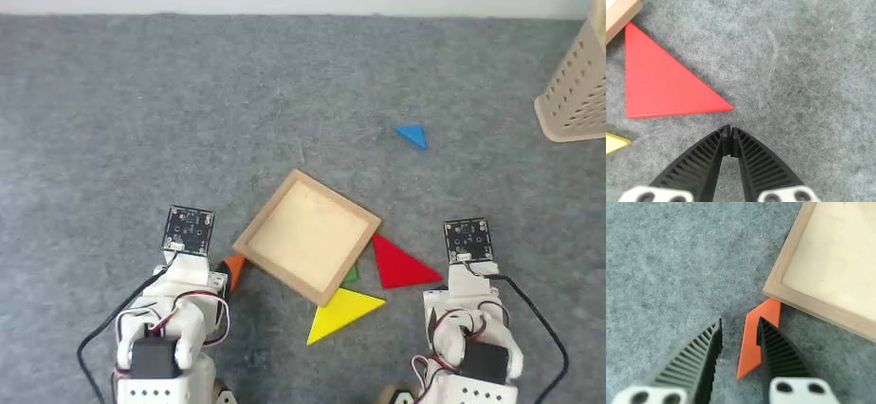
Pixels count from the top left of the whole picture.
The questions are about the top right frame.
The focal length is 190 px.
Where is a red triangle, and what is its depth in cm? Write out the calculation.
Pixel: (656, 79)
Edge pixels: (636, 118), (682, 64)
Apparent span = √((682 − 636)² + (118 − 64)²) = 71 px
Real span ≈ 4.5 cm
Depth = focal length × real span / apparent span = 190 × 4.5 / 71 = 12.0 cm
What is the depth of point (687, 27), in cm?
14.1
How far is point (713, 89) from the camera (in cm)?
13.9
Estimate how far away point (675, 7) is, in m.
0.142
